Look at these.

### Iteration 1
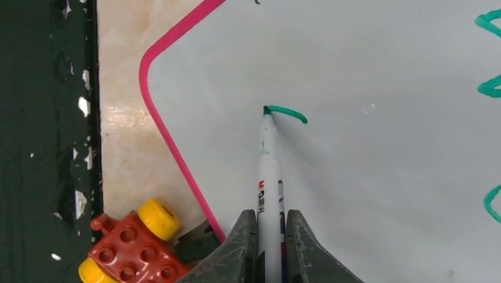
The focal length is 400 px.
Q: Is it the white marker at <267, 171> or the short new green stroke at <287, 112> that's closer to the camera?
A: the white marker
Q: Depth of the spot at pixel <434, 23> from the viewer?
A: about 13.1 cm

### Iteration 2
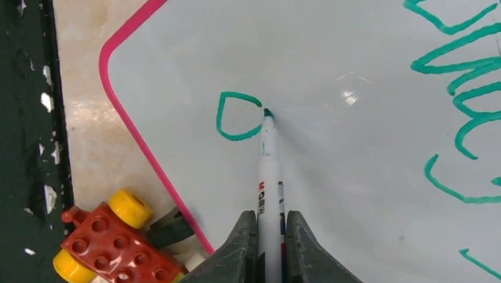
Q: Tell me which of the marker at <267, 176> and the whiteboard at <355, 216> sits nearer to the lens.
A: the marker
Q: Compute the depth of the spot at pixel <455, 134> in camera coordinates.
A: about 14.4 cm
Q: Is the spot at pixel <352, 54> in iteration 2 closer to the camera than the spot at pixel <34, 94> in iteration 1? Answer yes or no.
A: yes
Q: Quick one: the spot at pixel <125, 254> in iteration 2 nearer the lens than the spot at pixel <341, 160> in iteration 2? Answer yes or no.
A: no
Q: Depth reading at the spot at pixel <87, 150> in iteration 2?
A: about 26.2 cm
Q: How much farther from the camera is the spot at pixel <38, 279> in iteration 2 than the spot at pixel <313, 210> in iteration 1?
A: 6.8 cm
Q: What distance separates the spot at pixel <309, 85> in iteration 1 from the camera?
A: about 16.9 cm
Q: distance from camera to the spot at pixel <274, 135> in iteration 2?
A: about 17.2 cm
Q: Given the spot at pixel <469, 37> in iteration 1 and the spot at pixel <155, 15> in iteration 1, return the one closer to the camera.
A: the spot at pixel <469, 37> in iteration 1
